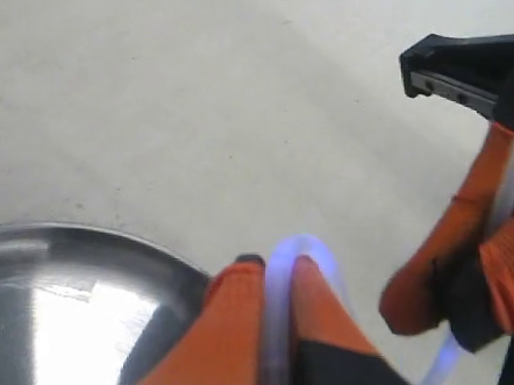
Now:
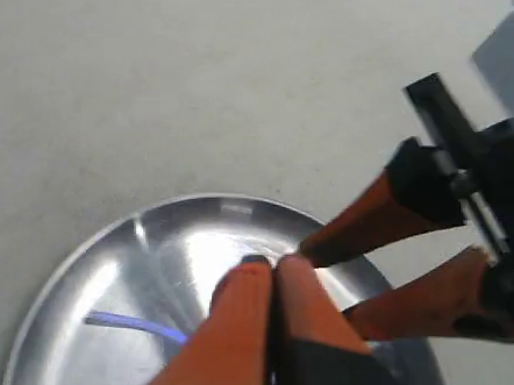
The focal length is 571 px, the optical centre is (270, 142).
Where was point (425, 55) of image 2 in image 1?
[252, 8]
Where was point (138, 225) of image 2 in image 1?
out of view
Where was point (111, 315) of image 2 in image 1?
out of view
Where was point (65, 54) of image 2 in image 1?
out of view
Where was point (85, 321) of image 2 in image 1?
out of view
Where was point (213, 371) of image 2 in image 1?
on the gripper
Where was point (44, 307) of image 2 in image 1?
out of view
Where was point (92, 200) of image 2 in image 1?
out of view
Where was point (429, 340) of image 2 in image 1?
hidden
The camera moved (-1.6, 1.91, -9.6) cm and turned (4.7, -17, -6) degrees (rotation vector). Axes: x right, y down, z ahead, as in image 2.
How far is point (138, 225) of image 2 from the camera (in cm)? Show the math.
Match in image 1: out of view, so can't triangulate
Depth ≈ 37.8 cm
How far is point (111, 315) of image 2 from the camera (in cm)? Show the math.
Match in image 1: out of view, so can't triangulate
Depth ≈ 34.4 cm
